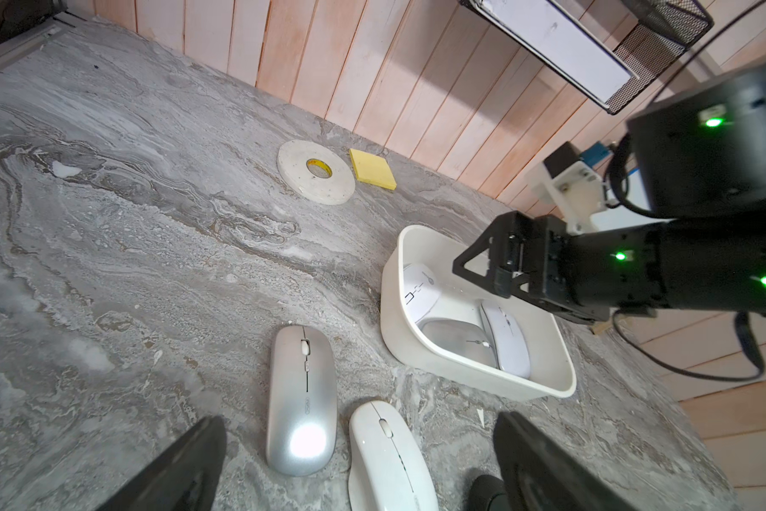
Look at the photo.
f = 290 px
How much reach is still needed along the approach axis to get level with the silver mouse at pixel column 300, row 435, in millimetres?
70 mm

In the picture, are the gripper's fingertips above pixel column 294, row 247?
no

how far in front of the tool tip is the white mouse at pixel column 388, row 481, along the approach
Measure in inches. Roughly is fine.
2 in

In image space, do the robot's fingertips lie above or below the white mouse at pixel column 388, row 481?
above

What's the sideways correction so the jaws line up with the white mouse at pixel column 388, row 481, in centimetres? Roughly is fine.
2 cm right

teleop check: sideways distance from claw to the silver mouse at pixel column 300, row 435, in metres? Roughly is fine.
0.04 m left

